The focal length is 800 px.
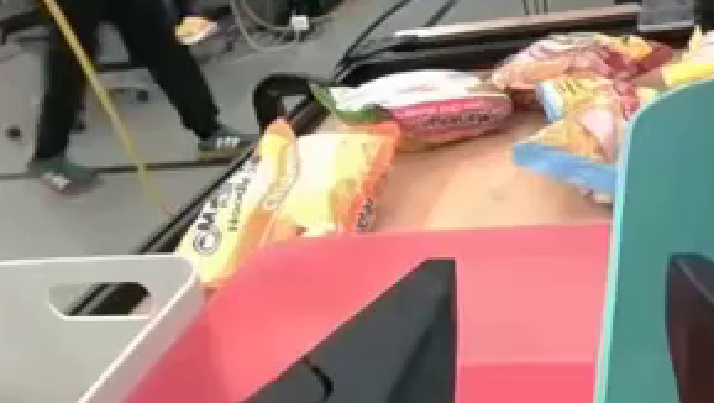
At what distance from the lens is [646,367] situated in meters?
0.23

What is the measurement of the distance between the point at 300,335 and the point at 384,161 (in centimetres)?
17.6

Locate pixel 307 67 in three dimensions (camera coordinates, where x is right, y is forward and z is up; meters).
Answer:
(-0.232, 4.028, 0.667)

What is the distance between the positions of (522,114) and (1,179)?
3389 mm

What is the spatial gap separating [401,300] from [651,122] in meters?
0.22

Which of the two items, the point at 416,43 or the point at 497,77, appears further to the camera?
the point at 416,43

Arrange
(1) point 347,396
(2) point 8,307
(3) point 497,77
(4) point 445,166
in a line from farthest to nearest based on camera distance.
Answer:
1. (3) point 497,77
2. (4) point 445,166
3. (2) point 8,307
4. (1) point 347,396

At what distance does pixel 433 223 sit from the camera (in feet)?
1.67

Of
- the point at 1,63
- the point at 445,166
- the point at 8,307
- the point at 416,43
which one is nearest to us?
the point at 8,307

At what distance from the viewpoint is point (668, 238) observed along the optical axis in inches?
11.31

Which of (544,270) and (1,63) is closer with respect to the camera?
(544,270)

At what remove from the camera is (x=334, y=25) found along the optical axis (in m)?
4.67

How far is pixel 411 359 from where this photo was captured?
3.00 inches

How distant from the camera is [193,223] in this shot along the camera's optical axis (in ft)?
1.80

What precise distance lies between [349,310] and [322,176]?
0.479ft

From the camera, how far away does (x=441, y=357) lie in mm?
89

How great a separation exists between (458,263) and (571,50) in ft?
1.03

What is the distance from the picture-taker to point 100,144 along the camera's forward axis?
3751 millimetres

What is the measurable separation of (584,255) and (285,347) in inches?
5.86

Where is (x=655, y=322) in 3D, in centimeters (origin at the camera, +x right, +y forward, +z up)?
(10.0, 26.0, -4.1)

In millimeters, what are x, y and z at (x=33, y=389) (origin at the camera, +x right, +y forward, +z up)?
(-150, 412, -88)

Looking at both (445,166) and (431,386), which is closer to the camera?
(431,386)

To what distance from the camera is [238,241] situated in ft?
1.60
